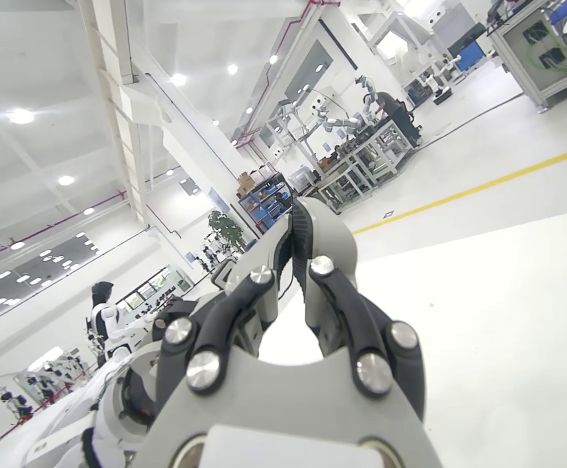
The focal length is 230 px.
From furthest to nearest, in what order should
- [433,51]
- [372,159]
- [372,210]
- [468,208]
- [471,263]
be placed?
[433,51], [372,159], [372,210], [468,208], [471,263]

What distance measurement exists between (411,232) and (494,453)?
2020 millimetres

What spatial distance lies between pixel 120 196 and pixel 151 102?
4.401 meters

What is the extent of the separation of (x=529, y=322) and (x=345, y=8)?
7.940 m

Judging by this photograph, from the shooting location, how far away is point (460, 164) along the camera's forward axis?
2.367 meters

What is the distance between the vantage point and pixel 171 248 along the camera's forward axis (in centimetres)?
741.2

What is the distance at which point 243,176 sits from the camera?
4.707 meters

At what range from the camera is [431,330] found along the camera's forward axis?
1.173ft

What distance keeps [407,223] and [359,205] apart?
5.451 ft

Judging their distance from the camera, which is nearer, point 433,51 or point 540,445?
point 540,445

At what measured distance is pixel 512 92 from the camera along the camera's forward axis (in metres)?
2.876

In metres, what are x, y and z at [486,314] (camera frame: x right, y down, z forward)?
(0.286, 0.111, 0.317)

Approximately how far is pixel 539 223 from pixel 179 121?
5.529 meters

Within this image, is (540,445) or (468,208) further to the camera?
(468,208)

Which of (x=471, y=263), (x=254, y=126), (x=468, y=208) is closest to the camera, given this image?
(x=471, y=263)

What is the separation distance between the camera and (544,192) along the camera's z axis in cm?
128.9

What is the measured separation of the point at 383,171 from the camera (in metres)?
3.715

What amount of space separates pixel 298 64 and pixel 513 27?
18.862 ft

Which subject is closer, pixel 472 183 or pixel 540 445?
pixel 540 445

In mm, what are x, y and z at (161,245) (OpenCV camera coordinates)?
(-3915, 302, 7416)

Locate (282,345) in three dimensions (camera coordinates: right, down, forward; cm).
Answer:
(0.1, 29.0, 62.7)

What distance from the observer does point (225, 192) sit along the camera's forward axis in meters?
4.699

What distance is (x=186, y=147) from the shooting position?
4.583 metres
